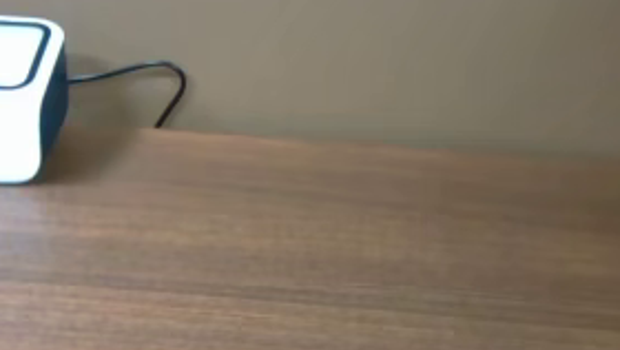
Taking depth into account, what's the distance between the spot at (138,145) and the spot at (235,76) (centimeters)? 10.2 centimetres
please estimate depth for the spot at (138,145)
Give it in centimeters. 60.2 centimetres
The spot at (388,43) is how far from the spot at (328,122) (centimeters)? 8.9 centimetres
